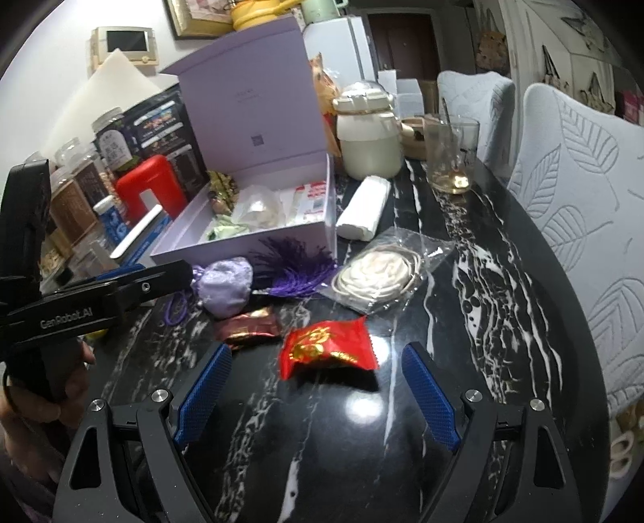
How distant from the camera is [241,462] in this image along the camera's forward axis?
134mm

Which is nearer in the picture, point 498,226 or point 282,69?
point 498,226

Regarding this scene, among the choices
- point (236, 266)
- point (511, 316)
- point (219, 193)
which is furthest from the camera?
point (219, 193)

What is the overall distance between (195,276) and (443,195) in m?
0.34

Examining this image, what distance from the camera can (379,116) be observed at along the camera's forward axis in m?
0.29

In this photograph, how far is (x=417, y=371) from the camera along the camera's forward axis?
0.10 metres

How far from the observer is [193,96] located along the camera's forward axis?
0.991 ft

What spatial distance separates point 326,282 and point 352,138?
22.5 centimetres

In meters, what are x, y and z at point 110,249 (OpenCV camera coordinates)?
(-0.280, -0.034, 0.250)

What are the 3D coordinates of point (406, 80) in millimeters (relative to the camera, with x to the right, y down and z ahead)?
(272, -593, 548)

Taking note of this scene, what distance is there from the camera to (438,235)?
0.26 m

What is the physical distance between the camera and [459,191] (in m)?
0.31

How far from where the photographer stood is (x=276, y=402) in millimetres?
166

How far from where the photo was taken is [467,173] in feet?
0.94

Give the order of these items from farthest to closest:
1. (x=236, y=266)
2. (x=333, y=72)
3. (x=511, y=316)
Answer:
(x=333, y=72)
(x=236, y=266)
(x=511, y=316)

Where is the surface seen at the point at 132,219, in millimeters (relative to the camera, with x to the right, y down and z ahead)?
(-283, -84, 297)

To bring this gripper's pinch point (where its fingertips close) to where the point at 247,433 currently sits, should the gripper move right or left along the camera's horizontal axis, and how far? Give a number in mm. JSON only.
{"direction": "left", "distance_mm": 52}

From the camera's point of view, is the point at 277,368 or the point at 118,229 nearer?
the point at 277,368

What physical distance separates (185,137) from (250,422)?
45.9cm

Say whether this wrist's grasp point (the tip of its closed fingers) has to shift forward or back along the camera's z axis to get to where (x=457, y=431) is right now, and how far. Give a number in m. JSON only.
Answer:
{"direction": "back", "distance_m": 0.071}

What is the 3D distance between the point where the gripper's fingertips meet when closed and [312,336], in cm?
3.7

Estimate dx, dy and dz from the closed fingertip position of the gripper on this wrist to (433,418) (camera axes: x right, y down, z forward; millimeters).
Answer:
(43, 18, -54)

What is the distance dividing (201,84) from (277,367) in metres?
0.43

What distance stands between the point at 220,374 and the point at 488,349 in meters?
0.19

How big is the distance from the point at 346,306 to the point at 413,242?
99mm

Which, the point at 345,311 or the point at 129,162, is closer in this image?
the point at 345,311

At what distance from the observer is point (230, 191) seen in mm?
367
